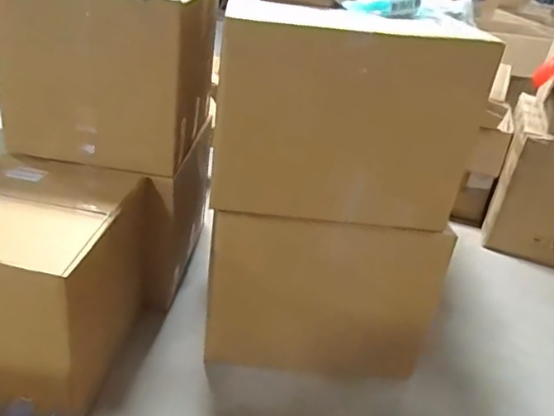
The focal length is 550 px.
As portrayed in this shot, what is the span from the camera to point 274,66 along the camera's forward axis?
1.071 metres

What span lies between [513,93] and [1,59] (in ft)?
6.962

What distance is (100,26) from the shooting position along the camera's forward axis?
1.156m

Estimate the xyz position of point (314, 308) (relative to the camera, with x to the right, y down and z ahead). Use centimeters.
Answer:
(7.6, 22.4, 124.2)

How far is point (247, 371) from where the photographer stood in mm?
1242

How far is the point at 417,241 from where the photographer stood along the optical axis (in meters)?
1.212

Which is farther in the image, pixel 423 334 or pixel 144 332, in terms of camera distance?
pixel 144 332

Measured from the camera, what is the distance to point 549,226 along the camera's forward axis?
1.957 m

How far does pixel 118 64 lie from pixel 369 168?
1.981ft

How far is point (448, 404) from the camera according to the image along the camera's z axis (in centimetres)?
125.4

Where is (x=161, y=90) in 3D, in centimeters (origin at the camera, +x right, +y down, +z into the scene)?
(-26.8, -26.9, 121.5)

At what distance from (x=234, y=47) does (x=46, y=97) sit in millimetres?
524

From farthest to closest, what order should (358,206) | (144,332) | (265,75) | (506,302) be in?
(506,302) → (144,332) → (358,206) → (265,75)

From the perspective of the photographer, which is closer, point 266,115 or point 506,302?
point 266,115

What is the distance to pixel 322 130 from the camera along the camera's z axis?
115.4cm

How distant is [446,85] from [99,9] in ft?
2.391

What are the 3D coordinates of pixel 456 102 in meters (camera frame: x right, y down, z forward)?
(0.342, -0.206, 1.105)

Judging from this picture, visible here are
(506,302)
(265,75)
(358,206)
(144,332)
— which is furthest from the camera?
(506,302)

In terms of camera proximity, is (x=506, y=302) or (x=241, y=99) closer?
(x=241, y=99)

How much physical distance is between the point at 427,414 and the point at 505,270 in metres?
0.949

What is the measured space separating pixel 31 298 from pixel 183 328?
54.4 centimetres

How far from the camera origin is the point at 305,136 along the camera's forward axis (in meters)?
1.156

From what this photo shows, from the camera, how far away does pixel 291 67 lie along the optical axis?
108.1cm
